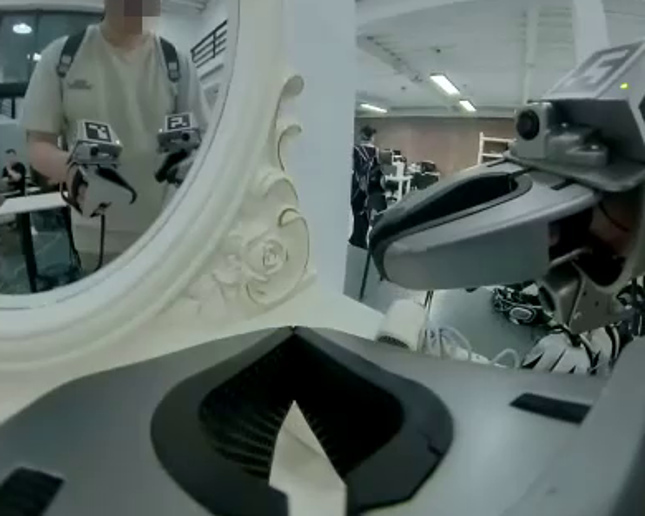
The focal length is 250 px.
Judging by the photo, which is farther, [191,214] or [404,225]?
[191,214]

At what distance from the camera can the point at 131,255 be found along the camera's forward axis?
21.3cm

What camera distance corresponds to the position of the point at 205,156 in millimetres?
229

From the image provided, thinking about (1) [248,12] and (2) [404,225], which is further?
(1) [248,12]

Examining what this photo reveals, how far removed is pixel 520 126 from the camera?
0.391 feet

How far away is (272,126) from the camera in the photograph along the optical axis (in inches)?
10.12

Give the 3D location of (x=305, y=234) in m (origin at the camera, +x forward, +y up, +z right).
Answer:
(0.358, 0.034, -0.025)

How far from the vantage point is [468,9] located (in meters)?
1.452

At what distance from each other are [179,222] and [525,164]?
28.1 centimetres

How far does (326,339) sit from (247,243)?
210 mm

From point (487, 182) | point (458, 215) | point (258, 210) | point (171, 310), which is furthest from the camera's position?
point (258, 210)

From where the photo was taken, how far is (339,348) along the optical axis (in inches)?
3.85

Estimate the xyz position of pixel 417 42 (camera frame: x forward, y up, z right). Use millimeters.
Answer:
(2597, 2906, 1438)

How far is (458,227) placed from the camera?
102 millimetres

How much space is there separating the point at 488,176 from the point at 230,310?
302 millimetres

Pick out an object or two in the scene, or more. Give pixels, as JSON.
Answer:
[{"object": "oval mirror", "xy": [15, 75]}]

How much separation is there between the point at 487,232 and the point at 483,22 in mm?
3345

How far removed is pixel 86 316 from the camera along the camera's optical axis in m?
0.171
